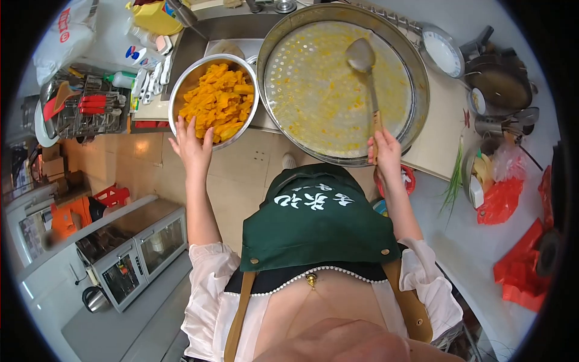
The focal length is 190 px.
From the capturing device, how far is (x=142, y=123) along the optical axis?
113.3 cm

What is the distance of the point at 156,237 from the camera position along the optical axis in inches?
50.24

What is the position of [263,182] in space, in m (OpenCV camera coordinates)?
(-0.154, -0.038, 1.432)

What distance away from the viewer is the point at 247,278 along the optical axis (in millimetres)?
226

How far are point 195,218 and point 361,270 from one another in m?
0.344

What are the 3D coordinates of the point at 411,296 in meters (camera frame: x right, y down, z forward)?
(0.160, 0.135, 0.158)

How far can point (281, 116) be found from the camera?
52.9cm

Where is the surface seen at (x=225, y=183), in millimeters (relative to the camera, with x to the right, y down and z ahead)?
(-464, -39, 1457)

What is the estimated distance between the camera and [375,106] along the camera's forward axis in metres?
0.372

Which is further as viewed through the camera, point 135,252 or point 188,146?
point 135,252

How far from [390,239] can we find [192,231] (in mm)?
394

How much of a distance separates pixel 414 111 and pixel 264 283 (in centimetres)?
63.7

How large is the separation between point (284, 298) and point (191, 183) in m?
0.301

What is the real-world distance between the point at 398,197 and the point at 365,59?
0.370 m

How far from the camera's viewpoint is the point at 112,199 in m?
1.605

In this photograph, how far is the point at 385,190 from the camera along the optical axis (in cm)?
35.1

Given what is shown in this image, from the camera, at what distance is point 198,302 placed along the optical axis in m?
0.196

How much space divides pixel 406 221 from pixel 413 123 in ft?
1.145

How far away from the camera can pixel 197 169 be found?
0.363 metres
